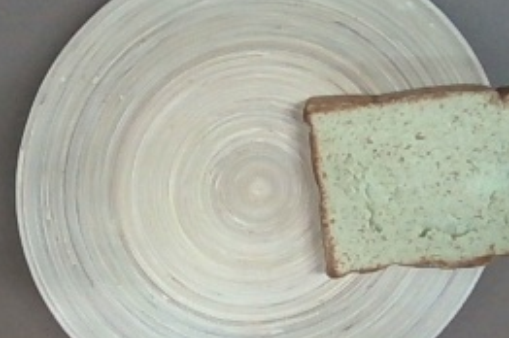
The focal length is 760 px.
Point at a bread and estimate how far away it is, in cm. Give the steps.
Pixel: (438, 175)
Edges: (430, 88), (445, 266)
Apparent size = √((445 - 430)² + (266 - 88)²) = 179 px
Actual size ≈ 11.0 cm
Depth = focal length · actual size / apparent size = 760 · 11.0 / 179 = 46.7 cm
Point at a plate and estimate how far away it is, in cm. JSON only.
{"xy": [169, 199], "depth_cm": 49.4}
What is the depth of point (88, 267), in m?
0.492
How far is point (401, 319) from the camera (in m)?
0.499
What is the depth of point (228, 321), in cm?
51.7
